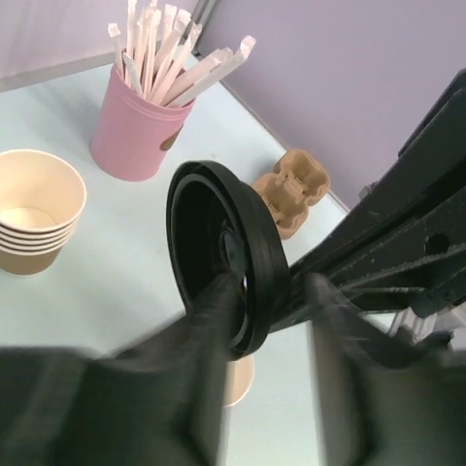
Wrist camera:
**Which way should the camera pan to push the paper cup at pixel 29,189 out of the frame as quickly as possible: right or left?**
Right

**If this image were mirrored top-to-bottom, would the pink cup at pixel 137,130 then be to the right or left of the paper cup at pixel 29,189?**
Right

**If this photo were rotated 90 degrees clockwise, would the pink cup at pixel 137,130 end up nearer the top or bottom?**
Top

